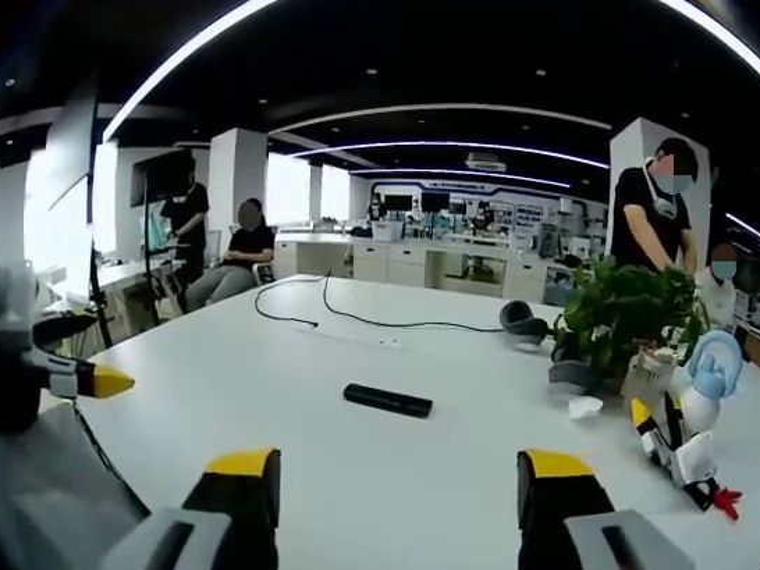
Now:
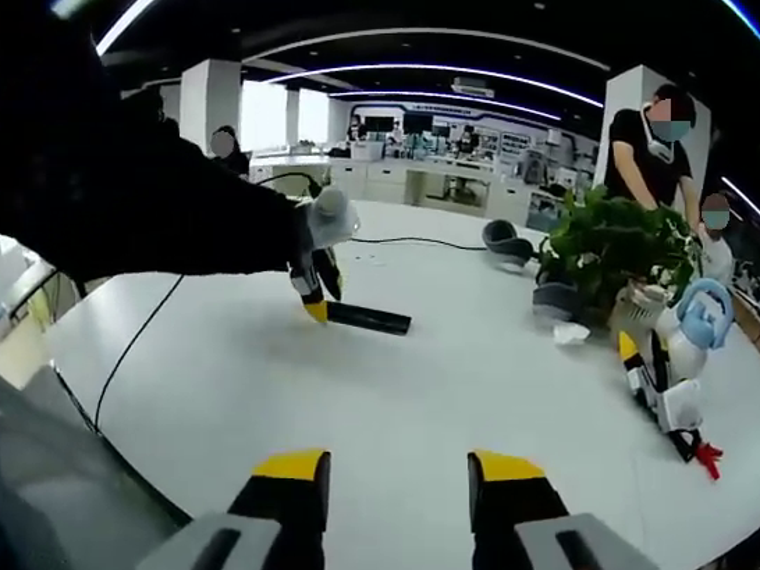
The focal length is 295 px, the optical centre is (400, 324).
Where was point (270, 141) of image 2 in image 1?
[294, 216]
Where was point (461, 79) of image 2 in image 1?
[474, 155]
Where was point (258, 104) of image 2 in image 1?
[282, 178]
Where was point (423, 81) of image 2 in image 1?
[439, 158]
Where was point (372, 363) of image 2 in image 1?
[396, 444]
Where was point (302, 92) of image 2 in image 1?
[325, 168]
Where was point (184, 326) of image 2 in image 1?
[213, 395]
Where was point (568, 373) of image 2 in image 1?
[583, 445]
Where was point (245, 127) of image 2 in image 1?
[270, 200]
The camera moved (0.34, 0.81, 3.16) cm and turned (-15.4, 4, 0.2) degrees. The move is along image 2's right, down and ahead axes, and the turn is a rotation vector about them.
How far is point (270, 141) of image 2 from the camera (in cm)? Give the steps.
Same point in image 1: (294, 216)
Lens distortion: too large to triangulate
Depth by eye ≈ 408.6 cm
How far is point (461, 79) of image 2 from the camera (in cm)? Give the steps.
Same point in image 1: (474, 155)
Lens distortion: too large to triangulate
Depth by eye ≈ 357.8 cm
